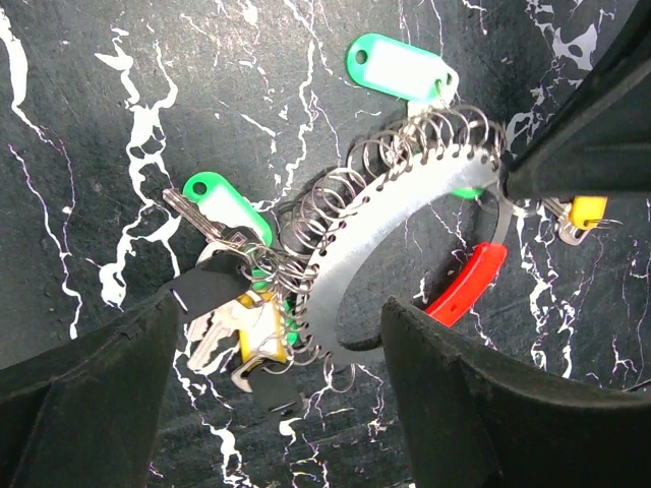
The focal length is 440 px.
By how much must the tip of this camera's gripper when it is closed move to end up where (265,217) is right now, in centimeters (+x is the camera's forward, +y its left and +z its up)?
(5.7, 1.2, 3.2)

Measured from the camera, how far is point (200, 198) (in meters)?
0.19

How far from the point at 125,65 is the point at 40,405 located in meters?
0.15

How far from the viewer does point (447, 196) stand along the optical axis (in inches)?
9.30

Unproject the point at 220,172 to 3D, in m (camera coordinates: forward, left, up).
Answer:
(0.192, 0.047, 0.032)

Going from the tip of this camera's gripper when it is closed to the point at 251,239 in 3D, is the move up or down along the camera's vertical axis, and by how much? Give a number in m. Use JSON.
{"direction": "up", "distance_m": 0.021}

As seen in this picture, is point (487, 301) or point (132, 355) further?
point (487, 301)

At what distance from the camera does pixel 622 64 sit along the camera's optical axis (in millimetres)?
178

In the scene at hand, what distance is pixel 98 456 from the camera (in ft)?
0.27

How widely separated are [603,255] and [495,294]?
79 millimetres

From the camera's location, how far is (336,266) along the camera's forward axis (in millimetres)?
215

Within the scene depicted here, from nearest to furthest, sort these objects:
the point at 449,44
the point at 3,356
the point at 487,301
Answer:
the point at 3,356, the point at 449,44, the point at 487,301

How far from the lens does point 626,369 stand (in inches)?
12.98

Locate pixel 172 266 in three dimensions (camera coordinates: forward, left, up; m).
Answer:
(0.197, 0.071, -0.010)

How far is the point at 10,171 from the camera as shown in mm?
163

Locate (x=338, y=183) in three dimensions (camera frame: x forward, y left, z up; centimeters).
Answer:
(21.2, -0.6, 2.9)

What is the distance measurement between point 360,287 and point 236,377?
0.08 metres

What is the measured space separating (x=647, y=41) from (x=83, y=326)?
252 mm

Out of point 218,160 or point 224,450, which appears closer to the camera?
point 218,160

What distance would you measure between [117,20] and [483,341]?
0.25 m

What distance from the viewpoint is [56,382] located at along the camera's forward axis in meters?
0.07

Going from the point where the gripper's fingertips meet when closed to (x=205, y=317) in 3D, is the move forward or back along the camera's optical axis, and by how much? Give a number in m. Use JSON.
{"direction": "forward", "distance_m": 0.060}

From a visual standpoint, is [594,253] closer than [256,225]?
No

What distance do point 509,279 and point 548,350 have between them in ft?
0.22

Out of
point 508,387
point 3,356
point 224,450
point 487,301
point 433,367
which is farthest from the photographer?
point 487,301

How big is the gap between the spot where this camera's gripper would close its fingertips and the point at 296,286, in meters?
0.06

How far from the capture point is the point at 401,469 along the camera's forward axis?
0.28 meters
